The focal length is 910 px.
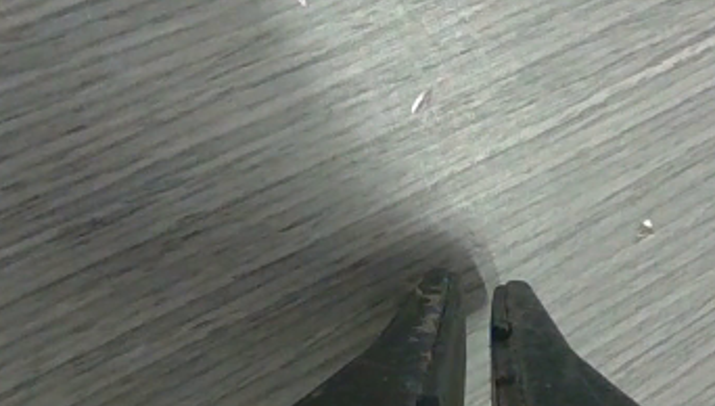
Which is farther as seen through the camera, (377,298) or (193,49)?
(377,298)

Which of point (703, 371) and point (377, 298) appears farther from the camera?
point (703, 371)

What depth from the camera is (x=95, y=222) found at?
127 millimetres

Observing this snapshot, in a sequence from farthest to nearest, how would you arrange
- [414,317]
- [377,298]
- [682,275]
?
[682,275], [377,298], [414,317]

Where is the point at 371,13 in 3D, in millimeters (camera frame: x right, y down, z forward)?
(2, -28, 132)

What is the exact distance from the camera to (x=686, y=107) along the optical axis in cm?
15.8

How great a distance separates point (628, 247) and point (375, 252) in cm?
5.1

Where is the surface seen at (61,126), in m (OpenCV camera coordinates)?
(-0.037, -0.010, 0.122)

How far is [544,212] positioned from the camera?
0.154 metres

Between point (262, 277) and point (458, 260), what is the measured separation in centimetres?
3.3

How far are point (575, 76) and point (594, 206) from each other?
0.025 m

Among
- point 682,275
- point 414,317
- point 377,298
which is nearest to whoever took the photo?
point 414,317

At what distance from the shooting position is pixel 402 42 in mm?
135

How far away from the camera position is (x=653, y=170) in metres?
0.160

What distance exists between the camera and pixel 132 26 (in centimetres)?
12.1

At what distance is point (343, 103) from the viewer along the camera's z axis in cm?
13.5

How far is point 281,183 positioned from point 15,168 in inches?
1.37

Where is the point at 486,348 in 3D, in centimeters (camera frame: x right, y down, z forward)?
(2.3, 2.5, 15.8)

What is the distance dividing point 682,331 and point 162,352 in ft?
0.331

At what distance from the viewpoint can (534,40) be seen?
142 mm

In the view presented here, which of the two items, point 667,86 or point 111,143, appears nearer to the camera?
point 111,143

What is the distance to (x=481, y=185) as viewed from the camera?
14.7 cm

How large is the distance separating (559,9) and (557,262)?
4.5 centimetres
